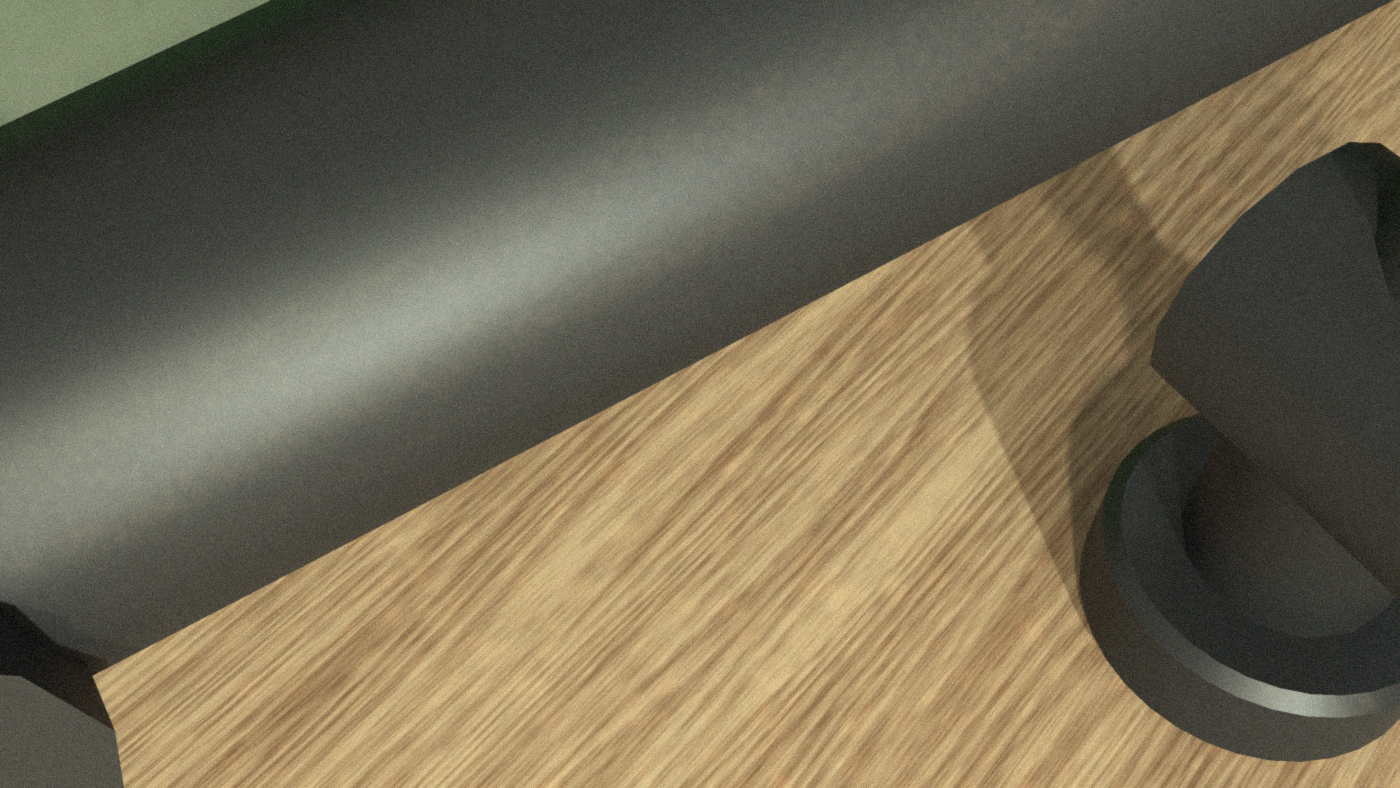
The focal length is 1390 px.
the spot at pixel (x=1193, y=609) depth (from camera) = 0.355 m
the spot at pixel (x=1248, y=227) depth (from camera) = 0.300 m
the spot at pixel (x=737, y=140) depth (from camera) = 0.134 m
the spot at pixel (x=423, y=101) depth (from camera) = 0.129 m
the spot at pixel (x=327, y=11) depth (from camera) = 0.135 m
the spot at pixel (x=1294, y=495) depth (from camera) = 0.308 m
